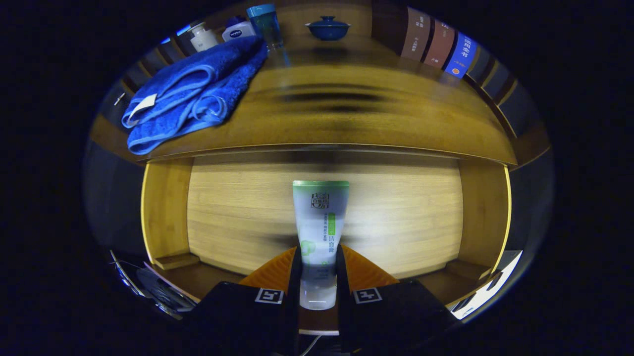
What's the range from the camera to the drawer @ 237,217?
22.3 cm

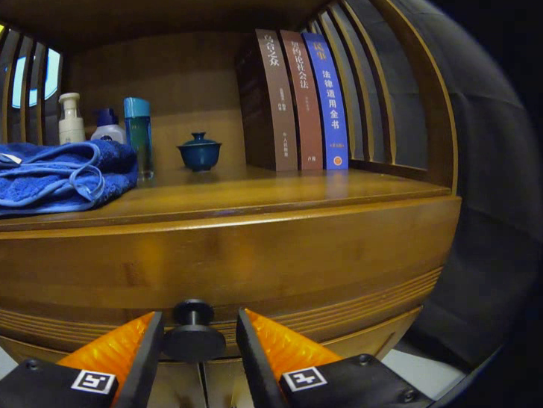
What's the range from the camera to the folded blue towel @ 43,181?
12.8 cm

